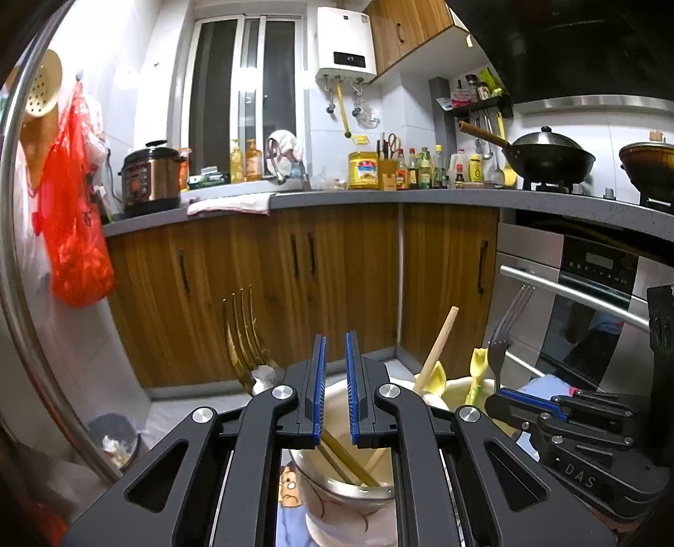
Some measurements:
> What's the z-distance of the spot at pixel (234, 474) from the camera?
(a) 4.5 cm
(b) 9.0 cm
a
> So how far away from us is the spot at pixel (261, 229) in this picture?
(a) 84.8 cm
(b) 159.4 cm
a
> For this image, determine the depth of the spot at pixel (276, 273).
(a) 90.8 cm
(b) 55.2 cm
a
> How far apart are the spot at pixel (261, 229) and the spot at pixel (402, 432) in real space, point to point?
(a) 85.9 cm
(b) 174.5 cm
a
> Does the camera see the spot at pixel (402, 432) at a greater distance than the spot at pixel (280, 177)?
(a) No
(b) Yes
a
